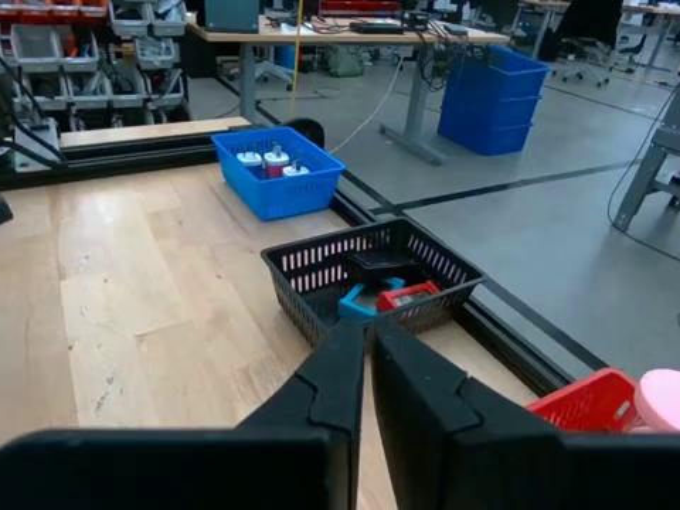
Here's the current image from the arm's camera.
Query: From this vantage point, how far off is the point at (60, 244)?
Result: The point at (60, 244) appears at a camera distance of 0.448 m.
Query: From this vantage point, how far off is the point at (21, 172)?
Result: The point at (21, 172) appears at a camera distance of 0.525 m.
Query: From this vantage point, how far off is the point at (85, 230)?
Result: The point at (85, 230) appears at a camera distance of 0.472 m.
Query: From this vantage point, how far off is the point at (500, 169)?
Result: The point at (500, 169) appears at a camera distance of 2.976 m.
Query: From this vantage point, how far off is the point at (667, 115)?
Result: The point at (667, 115) appears at a camera distance of 2.102 m.
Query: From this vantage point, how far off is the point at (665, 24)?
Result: The point at (665, 24) appears at a camera distance of 5.177 m.
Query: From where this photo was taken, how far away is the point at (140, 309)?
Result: In camera coordinates, the point at (140, 309) has a depth of 0.382 m.
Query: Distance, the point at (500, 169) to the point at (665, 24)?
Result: The straight-line distance between the point at (500, 169) and the point at (665, 24) is 3.910 m.
